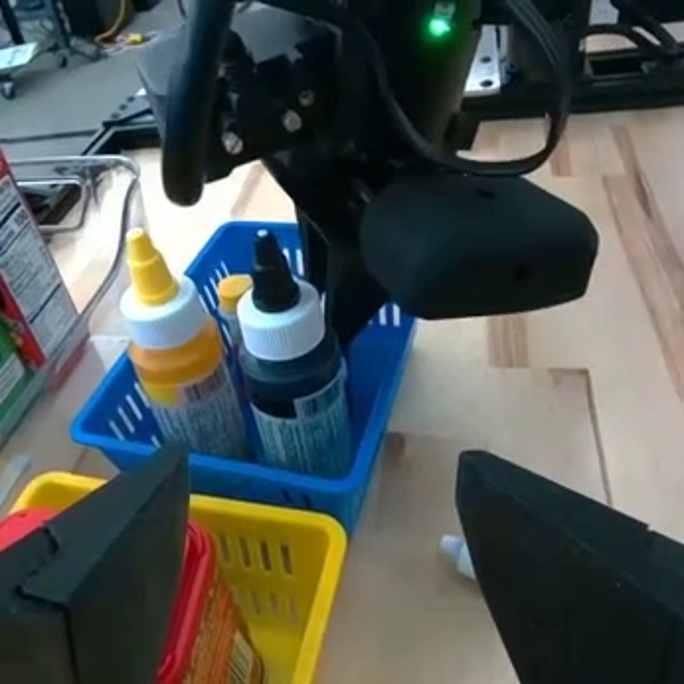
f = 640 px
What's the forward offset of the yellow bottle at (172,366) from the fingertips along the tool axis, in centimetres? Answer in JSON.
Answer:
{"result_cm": 11.3}
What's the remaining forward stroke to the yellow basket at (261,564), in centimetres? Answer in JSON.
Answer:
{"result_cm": 7.6}
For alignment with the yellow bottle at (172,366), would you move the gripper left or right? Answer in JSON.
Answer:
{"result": "left"}
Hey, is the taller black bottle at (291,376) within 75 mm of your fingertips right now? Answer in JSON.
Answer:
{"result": false}
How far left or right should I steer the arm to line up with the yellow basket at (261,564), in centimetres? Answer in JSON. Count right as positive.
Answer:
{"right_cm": -1.2}
